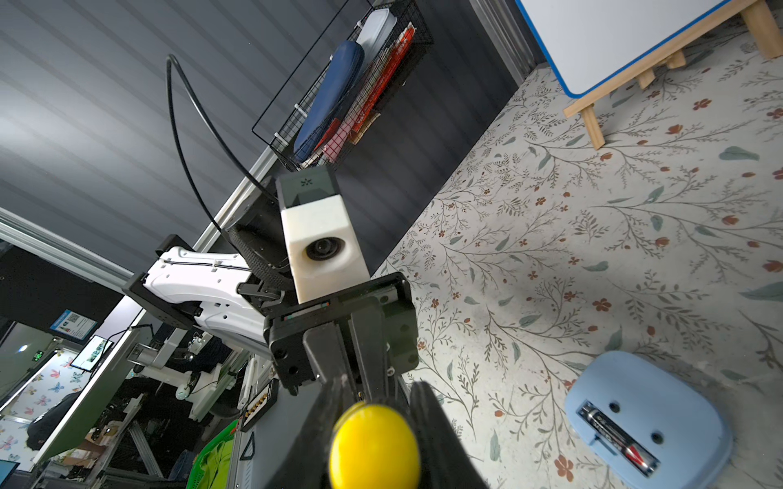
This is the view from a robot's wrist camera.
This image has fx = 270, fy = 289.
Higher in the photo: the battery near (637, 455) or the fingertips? the fingertips
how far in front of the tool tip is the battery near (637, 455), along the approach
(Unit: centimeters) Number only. 6.5
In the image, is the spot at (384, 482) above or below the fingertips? below
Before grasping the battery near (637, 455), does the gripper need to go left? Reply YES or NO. NO
